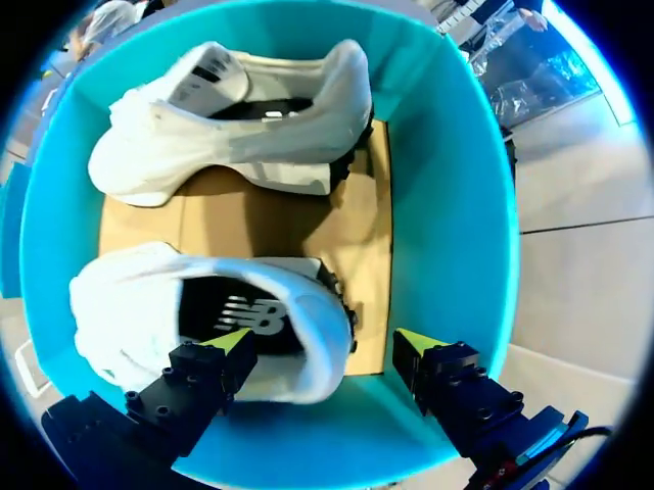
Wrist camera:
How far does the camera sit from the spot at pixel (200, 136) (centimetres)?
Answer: 9.7
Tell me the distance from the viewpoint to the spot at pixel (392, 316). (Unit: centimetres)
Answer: 19.4
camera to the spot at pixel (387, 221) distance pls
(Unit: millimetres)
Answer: 206
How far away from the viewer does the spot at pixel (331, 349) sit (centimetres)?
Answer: 8.2
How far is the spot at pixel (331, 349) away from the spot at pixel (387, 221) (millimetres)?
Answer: 154
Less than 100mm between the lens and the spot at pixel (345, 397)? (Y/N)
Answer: N.
